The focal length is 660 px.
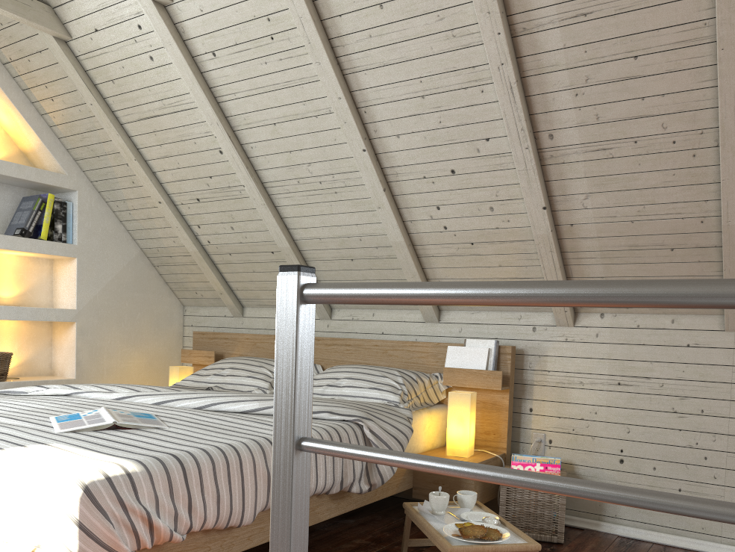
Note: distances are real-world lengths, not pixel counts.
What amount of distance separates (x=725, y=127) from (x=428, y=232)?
3.62ft

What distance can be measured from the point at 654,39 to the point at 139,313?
9.20ft

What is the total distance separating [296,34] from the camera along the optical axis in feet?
7.63

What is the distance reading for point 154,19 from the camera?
2.48 meters

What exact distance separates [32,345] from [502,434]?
93.3 inches

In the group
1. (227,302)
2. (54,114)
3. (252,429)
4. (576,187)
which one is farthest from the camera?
(227,302)

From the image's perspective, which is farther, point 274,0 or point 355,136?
point 355,136

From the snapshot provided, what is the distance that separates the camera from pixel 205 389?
3.04 m

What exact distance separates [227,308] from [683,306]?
131 inches

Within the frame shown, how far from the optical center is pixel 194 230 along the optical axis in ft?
10.9

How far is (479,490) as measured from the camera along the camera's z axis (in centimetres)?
240

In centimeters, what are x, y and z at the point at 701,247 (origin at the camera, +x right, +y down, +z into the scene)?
(110, -9, 221)

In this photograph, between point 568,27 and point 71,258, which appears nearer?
point 568,27

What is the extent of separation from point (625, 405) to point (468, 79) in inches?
52.4

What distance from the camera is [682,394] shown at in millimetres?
2382

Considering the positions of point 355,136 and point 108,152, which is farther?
point 108,152

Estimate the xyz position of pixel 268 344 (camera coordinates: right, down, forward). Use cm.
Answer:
(-51, 35, 336)

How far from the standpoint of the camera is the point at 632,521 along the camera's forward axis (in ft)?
7.95

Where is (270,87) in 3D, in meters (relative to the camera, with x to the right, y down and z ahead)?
(-0.36, -0.68, 2.52)

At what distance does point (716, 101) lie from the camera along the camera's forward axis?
1899 millimetres

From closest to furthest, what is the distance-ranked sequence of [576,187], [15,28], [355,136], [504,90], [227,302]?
[504,90], [576,187], [355,136], [15,28], [227,302]

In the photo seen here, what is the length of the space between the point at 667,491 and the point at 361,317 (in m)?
1.53

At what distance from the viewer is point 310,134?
2.59m
